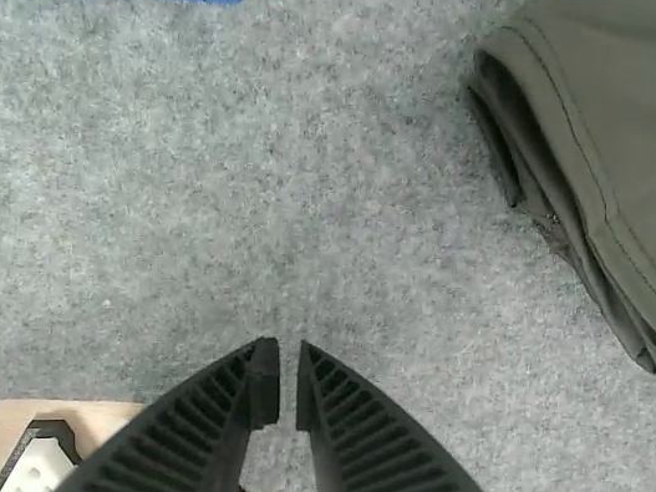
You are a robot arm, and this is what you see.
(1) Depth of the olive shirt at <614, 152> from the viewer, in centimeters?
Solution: 21.6 centimeters
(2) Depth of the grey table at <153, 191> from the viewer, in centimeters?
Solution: 21.7 centimeters
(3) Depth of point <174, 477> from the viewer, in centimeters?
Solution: 8.6 centimeters
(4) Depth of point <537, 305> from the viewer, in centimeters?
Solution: 25.3 centimeters
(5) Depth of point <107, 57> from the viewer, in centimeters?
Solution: 20.7 centimeters
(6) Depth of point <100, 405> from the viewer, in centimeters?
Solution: 22.8 centimeters
